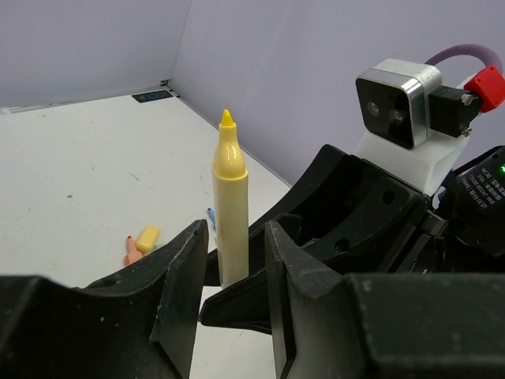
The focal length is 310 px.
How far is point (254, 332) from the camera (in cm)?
42.8
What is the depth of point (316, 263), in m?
0.091
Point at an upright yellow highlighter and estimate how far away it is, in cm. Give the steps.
Pixel: (229, 181)
Edge pixels: (214, 200), (247, 198)
Apparent span = √((247 − 214)² + (200 − 198)²) = 33 px
Physical span ≈ 1.5 cm
Distance = focal length × physical span / apparent span = 310 × 1.5 / 33 = 14.1 cm
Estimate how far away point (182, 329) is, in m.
0.104
